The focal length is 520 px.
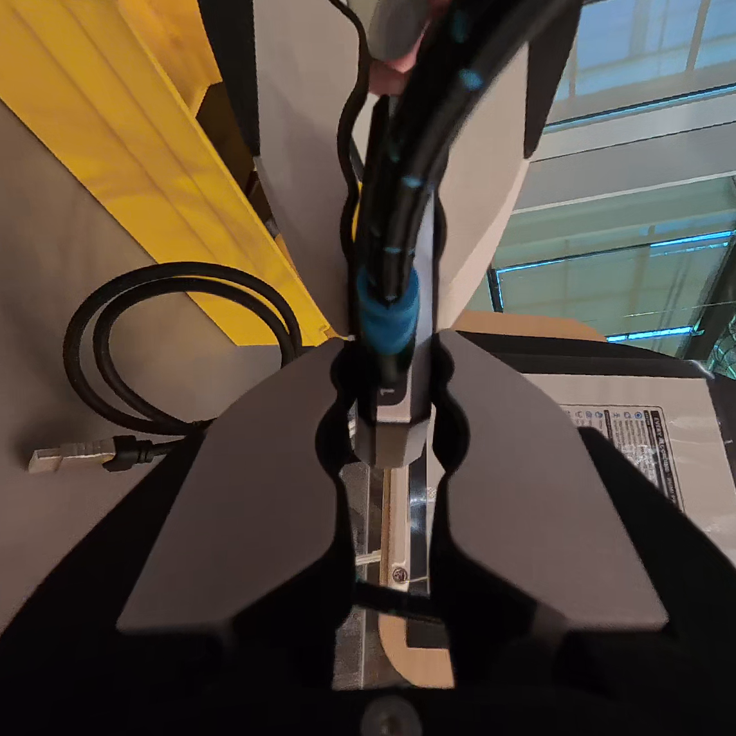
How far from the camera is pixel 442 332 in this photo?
0.408ft

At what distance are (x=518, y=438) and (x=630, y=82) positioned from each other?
149.38 inches

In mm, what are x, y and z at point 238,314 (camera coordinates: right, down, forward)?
(-100, -42, 426)

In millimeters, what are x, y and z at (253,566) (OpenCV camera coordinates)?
(-15, 27, 71)

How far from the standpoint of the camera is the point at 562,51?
0.432ft

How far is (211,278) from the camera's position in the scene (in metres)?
0.282

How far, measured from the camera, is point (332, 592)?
0.073 m

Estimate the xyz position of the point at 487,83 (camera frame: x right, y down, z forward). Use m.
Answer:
(0.015, -0.034, 0.062)

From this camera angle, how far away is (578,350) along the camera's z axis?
51.5cm

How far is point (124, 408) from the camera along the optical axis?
1.124 ft

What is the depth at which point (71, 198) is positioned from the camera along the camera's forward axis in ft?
1.060

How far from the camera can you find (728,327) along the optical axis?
415.2cm

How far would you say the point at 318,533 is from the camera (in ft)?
0.248
